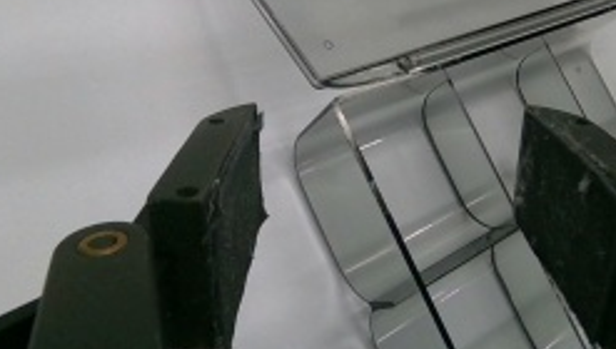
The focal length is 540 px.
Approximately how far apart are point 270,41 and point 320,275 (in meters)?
0.087

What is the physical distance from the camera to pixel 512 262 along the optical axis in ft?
0.699

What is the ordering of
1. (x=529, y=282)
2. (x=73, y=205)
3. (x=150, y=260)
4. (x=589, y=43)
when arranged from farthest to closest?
(x=589, y=43)
(x=529, y=282)
(x=73, y=205)
(x=150, y=260)

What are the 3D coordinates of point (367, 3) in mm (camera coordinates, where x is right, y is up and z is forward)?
(25, 72, 222)

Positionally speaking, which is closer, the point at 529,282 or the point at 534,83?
the point at 529,282

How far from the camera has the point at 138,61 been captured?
181 millimetres

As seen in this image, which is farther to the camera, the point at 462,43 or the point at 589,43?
the point at 589,43

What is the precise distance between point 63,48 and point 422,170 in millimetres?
133

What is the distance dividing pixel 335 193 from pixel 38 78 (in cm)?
9.8

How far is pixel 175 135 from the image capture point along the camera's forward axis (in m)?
0.180

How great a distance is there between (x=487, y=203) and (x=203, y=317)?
0.540 feet

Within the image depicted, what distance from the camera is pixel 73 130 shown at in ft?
0.553

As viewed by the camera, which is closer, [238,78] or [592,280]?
[592,280]

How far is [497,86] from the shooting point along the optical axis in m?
0.236

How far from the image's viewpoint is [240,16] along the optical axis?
0.199m

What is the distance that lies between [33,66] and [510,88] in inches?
7.46

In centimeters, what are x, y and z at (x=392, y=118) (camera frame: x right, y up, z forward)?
(3.4, 2.2, 21.1)

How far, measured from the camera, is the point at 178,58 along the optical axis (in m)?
0.187

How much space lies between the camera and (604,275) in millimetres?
74

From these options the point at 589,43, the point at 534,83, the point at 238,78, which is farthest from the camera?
the point at 589,43

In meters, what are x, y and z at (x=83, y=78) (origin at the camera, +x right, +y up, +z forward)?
(-0.071, 0.031, 0.173)

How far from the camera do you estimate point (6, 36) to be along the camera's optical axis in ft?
0.554

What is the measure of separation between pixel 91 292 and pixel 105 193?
0.111 m
